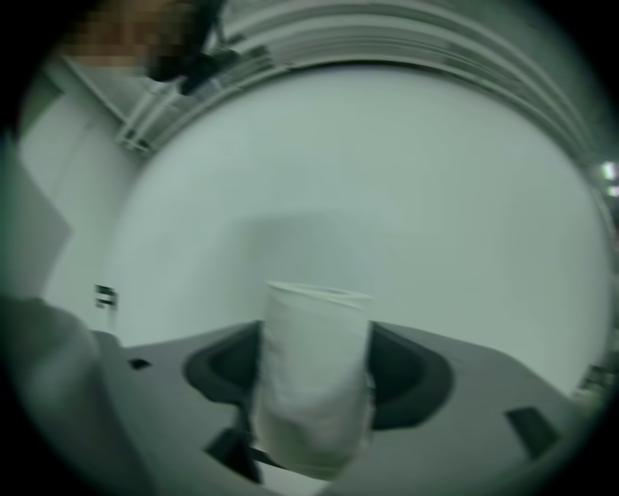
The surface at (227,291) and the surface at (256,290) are 6.4 cm apart.
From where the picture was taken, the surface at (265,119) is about 37.0 cm away.
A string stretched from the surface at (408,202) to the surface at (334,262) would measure 16.4 cm.
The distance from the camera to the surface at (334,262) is 21.4 cm.
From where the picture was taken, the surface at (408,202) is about 21.6 cm away.
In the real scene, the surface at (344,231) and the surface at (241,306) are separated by 21.3 cm, point to point.
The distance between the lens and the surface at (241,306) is 22.5 cm.
